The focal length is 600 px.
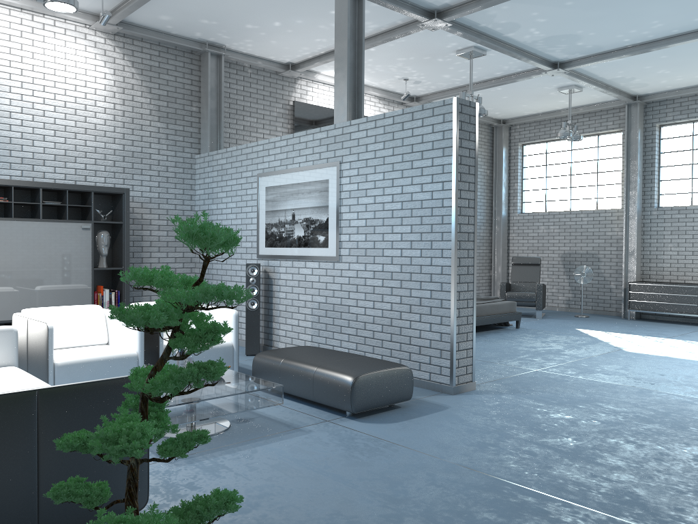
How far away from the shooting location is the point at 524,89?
34.4 feet

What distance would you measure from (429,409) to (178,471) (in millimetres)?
2041

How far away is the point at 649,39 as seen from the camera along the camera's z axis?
26.1 feet

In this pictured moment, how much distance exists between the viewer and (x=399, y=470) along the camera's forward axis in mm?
3357

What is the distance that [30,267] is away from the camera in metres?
6.47

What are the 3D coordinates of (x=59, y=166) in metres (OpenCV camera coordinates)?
(-3.44, -1.14, 7.19)

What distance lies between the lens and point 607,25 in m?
7.45

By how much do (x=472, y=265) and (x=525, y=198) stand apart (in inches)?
328

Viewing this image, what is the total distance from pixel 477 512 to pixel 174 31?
7.04 m

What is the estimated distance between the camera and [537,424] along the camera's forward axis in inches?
168

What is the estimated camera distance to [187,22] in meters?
7.45

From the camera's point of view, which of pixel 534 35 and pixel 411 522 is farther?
pixel 534 35

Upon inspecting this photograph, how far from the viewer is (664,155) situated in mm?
10906

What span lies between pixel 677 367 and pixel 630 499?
13.1ft

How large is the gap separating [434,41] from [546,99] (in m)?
3.91

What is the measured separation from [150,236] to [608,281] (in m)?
8.35

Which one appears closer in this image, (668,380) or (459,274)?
(459,274)

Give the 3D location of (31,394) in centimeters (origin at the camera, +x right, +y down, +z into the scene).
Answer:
(-126, 52, 239)

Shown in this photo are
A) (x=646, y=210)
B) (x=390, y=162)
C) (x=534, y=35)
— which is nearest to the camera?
(x=390, y=162)

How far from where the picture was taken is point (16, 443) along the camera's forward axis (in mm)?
2352

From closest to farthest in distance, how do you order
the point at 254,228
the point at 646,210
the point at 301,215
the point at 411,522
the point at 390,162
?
the point at 411,522 → the point at 390,162 → the point at 301,215 → the point at 254,228 → the point at 646,210

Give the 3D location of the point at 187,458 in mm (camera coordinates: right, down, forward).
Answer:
(-941, 1143, 3513)

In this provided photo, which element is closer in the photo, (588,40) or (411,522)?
(411,522)
